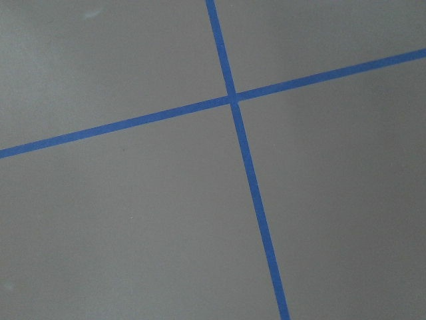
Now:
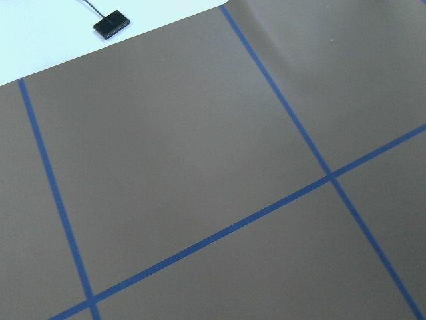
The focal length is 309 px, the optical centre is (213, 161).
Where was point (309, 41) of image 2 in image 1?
out of view
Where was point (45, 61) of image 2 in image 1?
out of view
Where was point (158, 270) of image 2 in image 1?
[311, 84]
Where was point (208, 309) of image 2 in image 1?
[363, 141]
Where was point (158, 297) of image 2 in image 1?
[305, 115]
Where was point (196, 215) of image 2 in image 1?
[370, 29]
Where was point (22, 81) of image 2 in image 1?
out of view
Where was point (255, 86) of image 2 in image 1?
out of view
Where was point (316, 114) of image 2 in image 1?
out of view
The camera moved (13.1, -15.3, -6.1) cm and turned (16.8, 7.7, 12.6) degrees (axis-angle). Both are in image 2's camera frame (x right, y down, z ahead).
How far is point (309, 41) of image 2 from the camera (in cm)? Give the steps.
Match in image 1: out of view, so can't triangulate
Estimated depth ≈ 59.3 cm
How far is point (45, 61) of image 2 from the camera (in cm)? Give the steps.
Match in image 1: out of view, so can't triangulate
Estimated depth ≈ 55.5 cm
